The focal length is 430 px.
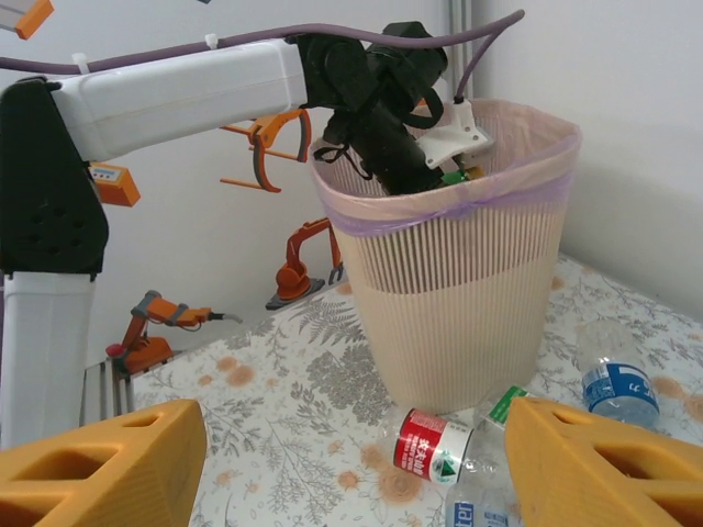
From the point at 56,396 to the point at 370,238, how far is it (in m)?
0.286

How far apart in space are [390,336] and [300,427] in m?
0.185

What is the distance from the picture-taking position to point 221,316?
30.77 inches

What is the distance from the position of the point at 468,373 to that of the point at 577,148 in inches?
10.00

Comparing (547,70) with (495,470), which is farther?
(547,70)

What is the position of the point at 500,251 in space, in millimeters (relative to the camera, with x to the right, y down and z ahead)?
(133, -10, 389)

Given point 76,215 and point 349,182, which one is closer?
point 76,215

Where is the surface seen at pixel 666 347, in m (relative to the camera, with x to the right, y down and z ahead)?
(0.396, 0.107, 0.541)

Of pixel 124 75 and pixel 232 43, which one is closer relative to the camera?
pixel 124 75

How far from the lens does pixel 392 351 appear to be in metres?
0.467

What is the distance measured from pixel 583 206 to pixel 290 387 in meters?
0.559

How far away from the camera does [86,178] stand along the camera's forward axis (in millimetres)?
291

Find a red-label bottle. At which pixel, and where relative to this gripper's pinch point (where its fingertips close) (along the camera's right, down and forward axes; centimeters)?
(431,445), offset (7.5, 14.3, 32.3)

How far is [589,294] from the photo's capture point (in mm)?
646

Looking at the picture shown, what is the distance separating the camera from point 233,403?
0.589 m

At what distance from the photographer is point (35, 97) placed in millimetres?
264

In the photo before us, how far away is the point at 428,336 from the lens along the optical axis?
43.7cm

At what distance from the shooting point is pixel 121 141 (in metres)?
0.306
